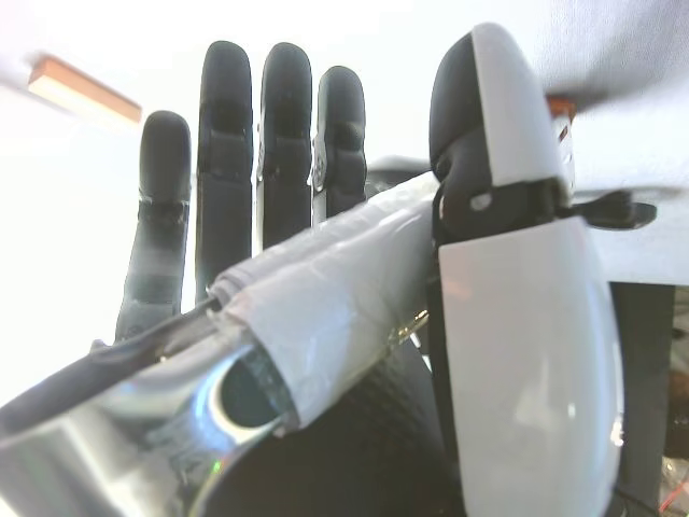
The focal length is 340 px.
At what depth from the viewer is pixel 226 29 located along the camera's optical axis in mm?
163

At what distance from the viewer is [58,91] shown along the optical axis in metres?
0.197

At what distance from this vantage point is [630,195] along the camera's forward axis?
0.854 ft

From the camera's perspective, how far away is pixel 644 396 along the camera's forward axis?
881mm

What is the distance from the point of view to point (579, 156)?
0.227 metres

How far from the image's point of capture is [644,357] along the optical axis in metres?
0.896

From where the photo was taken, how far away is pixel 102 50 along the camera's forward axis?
0.181 metres

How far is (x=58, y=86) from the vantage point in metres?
0.193

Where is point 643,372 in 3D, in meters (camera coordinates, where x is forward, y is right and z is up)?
(0.891, 0.804, -0.282)

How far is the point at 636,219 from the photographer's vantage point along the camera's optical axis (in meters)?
0.248
